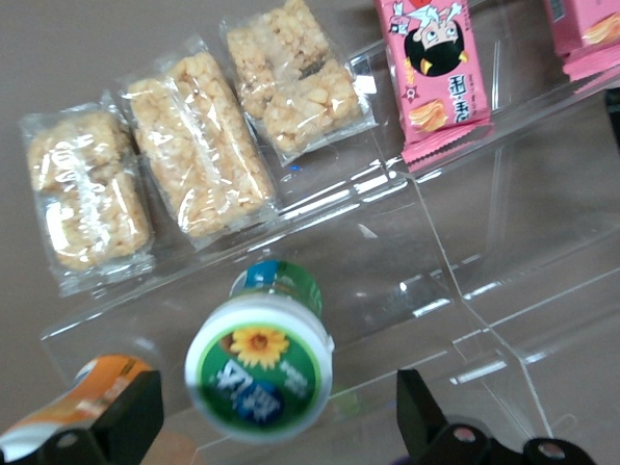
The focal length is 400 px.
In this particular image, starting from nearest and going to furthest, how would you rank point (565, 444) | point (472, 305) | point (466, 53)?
point (565, 444) → point (466, 53) → point (472, 305)

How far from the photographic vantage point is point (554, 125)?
0.969 feet

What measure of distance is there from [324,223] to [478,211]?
0.386 feet

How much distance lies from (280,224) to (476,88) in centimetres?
15.8

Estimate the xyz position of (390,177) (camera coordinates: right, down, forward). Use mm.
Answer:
(60, -41, 300)

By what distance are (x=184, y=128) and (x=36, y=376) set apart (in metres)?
0.249

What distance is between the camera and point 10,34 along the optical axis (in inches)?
11.40

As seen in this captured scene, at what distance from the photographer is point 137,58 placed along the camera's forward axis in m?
0.292

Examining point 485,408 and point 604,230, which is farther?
point 485,408

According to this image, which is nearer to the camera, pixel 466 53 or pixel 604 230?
pixel 466 53

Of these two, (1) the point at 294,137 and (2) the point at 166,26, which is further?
(2) the point at 166,26

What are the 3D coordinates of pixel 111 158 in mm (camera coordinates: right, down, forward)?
(-127, -47, 255)

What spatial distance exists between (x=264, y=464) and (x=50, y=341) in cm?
20.6

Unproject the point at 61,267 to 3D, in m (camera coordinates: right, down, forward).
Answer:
(-0.163, 0.023, 0.260)

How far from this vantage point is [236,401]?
147 millimetres

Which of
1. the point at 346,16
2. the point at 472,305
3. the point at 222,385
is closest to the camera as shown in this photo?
the point at 222,385

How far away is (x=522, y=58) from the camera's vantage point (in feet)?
0.948

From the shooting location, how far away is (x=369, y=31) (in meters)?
0.287

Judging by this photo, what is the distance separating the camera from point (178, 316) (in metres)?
0.317

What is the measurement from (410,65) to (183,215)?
0.541 ft

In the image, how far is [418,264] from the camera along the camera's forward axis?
311 mm

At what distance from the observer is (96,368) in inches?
8.45

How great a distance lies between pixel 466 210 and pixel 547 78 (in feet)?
0.362
